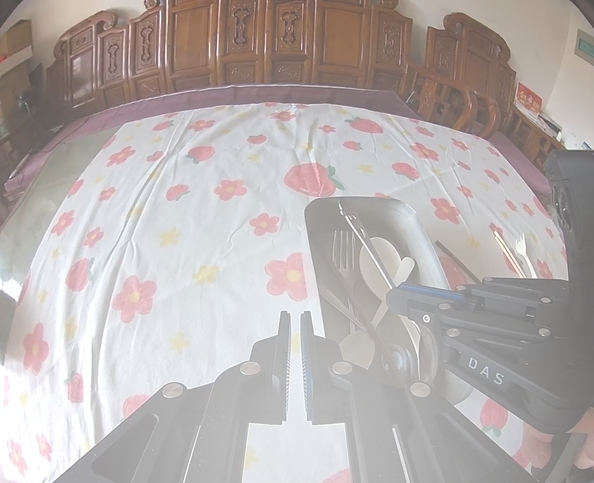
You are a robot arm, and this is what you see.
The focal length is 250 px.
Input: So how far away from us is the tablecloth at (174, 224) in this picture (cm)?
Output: About 28.3 cm.
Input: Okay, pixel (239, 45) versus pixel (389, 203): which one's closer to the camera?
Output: Pixel (389, 203) is the nearer one.
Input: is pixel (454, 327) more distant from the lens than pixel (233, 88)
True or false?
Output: false
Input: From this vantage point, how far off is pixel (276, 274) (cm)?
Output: Around 24.9 cm.
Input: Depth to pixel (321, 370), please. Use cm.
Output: 7.9 cm, roughly.
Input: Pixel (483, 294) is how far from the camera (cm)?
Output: Maybe 12.7 cm.
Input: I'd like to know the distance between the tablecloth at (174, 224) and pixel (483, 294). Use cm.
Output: Best guess: 31.8 cm.
